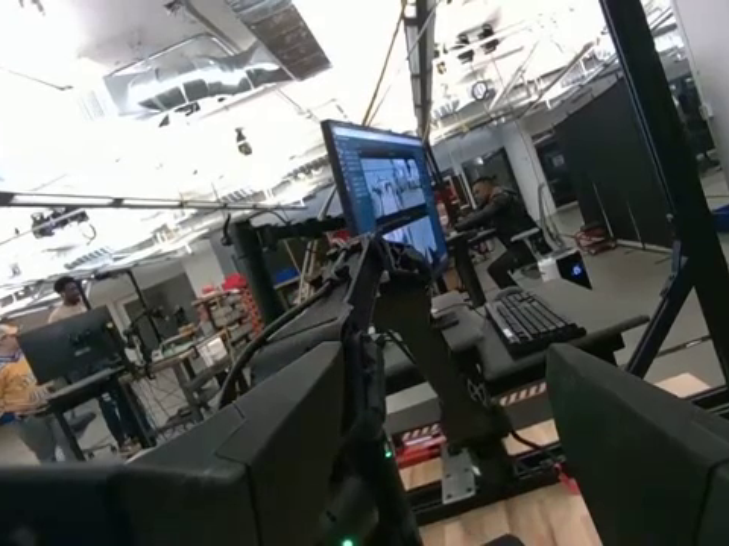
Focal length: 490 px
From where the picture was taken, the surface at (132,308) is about 506.4 centimeters away.
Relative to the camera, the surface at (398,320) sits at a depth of 55.4 centimeters.
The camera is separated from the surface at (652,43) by 56.4 centimeters.
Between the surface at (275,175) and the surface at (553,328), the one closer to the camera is the surface at (553,328).
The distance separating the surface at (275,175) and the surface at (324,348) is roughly 504.7 centimeters.
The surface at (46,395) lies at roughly 374.0 centimeters from the camera.
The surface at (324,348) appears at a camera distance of 10.4 centimeters.
